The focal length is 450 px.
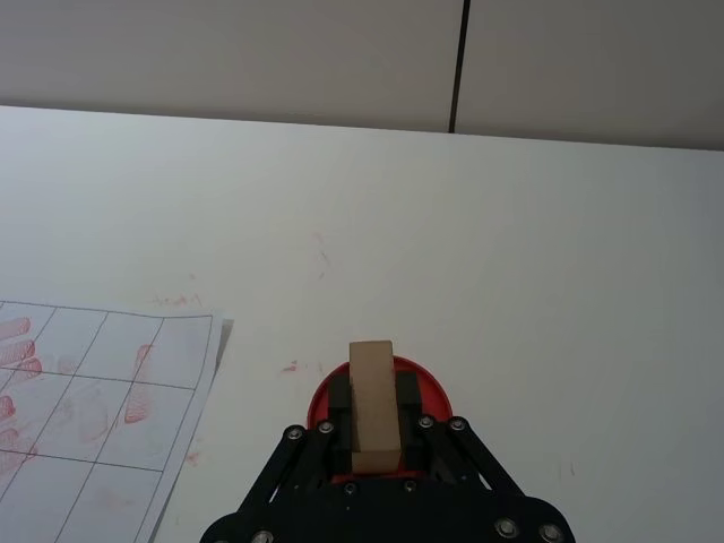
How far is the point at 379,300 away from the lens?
0.258 metres

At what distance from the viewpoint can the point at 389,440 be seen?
0.493 ft

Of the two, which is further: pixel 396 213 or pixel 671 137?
pixel 671 137

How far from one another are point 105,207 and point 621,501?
13.42 inches

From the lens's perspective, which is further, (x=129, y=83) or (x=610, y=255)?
(x=129, y=83)

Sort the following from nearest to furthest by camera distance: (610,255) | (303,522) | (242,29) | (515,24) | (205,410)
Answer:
1. (303,522)
2. (205,410)
3. (610,255)
4. (515,24)
5. (242,29)

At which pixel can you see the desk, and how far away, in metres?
(542,226), 0.286 metres

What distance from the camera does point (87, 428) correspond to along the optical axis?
216mm

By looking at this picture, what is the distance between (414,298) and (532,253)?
81mm

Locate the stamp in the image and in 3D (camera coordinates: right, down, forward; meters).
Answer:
[372, 389], at (0.003, 0.043, 0.160)

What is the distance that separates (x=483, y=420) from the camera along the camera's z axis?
0.218 meters

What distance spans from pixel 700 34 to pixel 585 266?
0.587ft

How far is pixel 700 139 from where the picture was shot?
13.28 inches

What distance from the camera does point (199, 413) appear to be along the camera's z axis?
22.0cm

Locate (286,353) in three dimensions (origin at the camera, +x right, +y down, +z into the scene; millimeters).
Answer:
(-42, 44, 240)

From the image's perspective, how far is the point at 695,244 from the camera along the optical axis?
275 mm

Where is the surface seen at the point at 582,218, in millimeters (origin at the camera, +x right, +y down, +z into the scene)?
(142, -34, 289)

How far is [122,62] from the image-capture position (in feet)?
1.215

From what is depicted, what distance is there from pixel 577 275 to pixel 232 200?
0.739 ft
